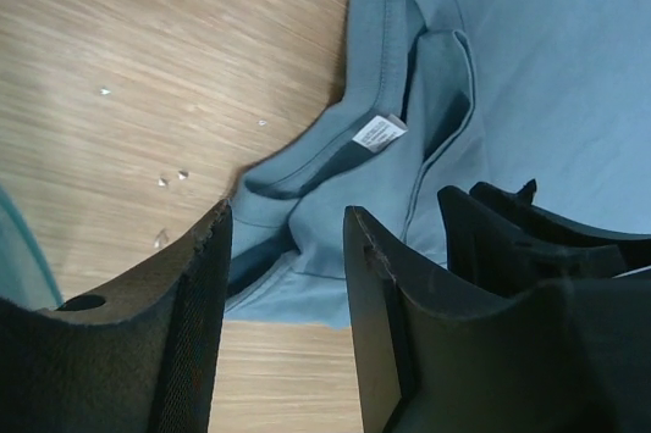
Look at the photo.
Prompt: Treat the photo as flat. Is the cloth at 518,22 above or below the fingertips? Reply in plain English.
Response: In the photo, the cloth at 518,22 is above the fingertips.

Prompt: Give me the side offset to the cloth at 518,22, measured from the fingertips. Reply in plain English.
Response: About 13.6 centimeters to the right, I think.

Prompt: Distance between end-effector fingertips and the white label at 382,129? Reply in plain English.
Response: Around 12.5 centimeters, I'd say.

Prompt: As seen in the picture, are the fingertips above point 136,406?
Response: Yes.

